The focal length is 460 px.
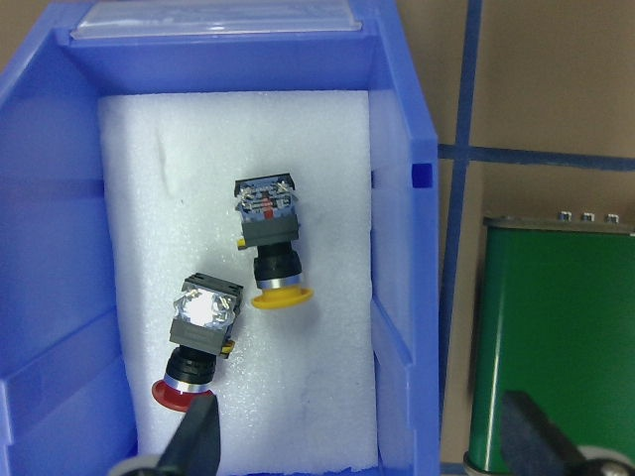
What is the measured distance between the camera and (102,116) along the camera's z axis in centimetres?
29.6

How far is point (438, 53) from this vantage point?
0.32m

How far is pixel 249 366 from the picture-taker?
31.1cm

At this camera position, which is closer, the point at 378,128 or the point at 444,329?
the point at 378,128

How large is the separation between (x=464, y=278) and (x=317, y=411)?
0.14 metres

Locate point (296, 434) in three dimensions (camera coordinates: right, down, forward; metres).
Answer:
(-0.020, 0.135, 0.317)

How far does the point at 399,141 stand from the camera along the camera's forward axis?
8.12 inches

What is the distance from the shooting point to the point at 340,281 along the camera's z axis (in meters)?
0.31

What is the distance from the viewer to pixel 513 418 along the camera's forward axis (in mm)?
132

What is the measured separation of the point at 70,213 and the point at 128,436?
157mm

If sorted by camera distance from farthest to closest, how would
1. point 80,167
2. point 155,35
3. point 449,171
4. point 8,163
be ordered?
point 449,171, point 80,167, point 155,35, point 8,163

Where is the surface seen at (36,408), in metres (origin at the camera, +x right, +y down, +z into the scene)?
(-0.141, 0.082, 0.223)

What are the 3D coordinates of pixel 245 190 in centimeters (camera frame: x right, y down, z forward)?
(-4.8, -2.9, 27.7)

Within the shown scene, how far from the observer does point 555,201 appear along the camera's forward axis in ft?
1.10

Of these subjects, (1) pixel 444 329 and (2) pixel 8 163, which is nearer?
(2) pixel 8 163

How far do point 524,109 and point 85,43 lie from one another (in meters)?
0.28

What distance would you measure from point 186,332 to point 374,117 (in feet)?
0.57

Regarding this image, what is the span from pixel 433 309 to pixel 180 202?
0.594 feet

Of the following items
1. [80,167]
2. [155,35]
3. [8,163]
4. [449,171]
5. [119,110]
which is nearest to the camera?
[8,163]

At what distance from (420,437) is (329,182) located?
0.16 metres

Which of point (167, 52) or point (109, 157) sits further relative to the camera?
point (109, 157)

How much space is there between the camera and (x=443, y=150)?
1.073ft

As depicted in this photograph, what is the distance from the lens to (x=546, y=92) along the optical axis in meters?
0.32
